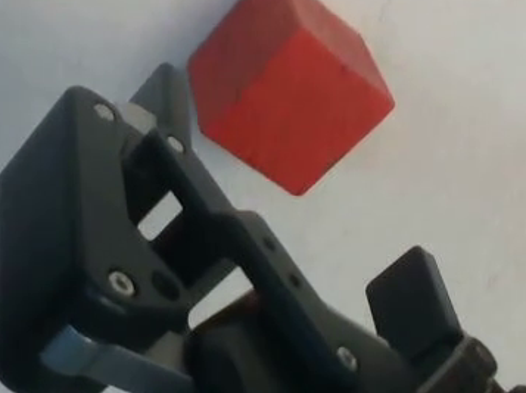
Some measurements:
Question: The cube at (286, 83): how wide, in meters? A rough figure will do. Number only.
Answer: 0.07

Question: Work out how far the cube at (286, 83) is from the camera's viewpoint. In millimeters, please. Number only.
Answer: 294

